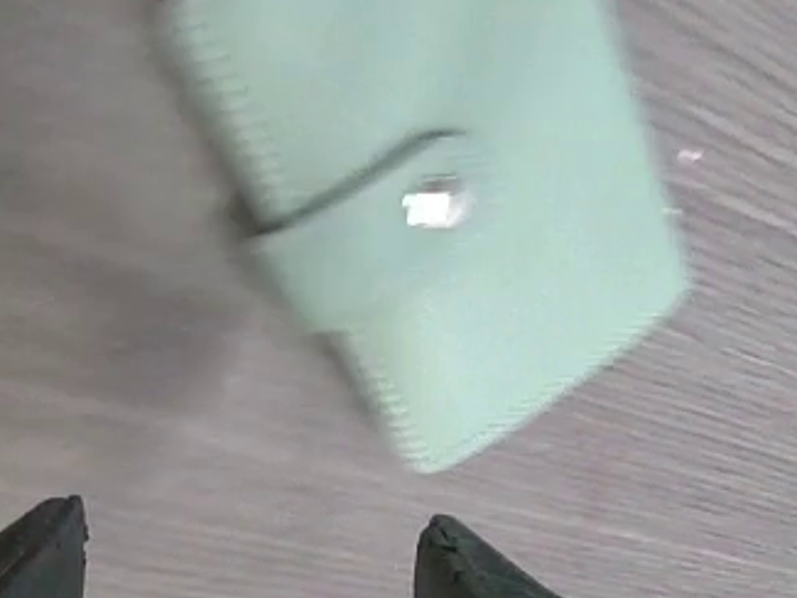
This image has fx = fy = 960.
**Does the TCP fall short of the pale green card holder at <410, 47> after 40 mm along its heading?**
Yes

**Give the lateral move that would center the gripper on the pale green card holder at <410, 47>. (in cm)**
Roughly 2.9 cm right for the pale green card holder at <410, 47>.

